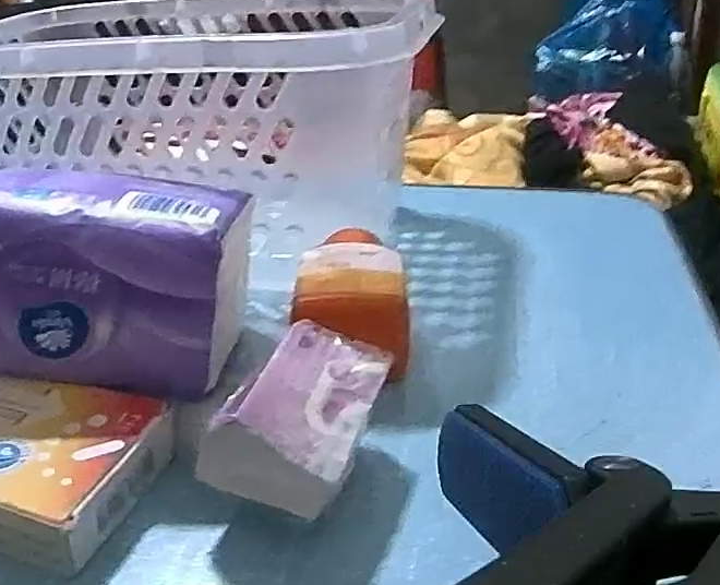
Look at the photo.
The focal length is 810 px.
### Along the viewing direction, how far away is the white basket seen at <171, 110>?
~0.356 metres

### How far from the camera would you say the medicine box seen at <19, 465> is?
~0.237 metres

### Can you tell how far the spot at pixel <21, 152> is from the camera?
~0.389 metres

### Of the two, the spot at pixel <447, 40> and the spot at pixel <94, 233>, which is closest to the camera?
the spot at pixel <94, 233>

